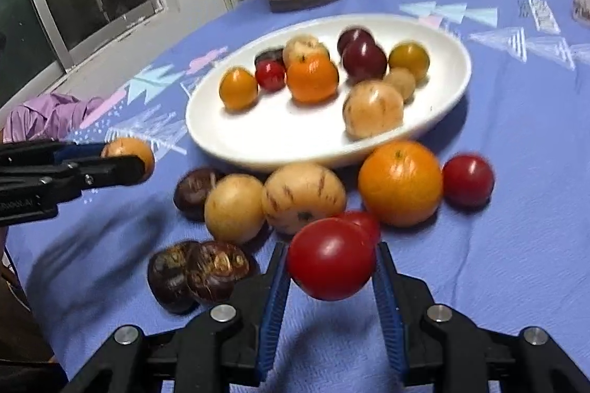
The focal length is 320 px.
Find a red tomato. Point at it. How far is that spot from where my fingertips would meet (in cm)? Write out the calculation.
Where the fingertips would meet: pixel (331, 262), depth ≈ 12.9 cm
Red tomato: pixel (331, 258), depth ≈ 10.2 cm
Forward = object depth - fingertip depth = 10.2 - 12.9 = -2.7 cm
Right of the fingertips ≈ 0.0 cm
Down from the fingertips ≈ -0.9 cm
Straight-line distance = sqrt(forward^2 + right^2 + down^2) = sqrt((-2.7)^2 + 0.0^2 + (-0.9)^2) = 2.8 cm
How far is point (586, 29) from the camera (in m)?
0.338
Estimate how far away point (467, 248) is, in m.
0.162
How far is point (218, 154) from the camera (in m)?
0.209
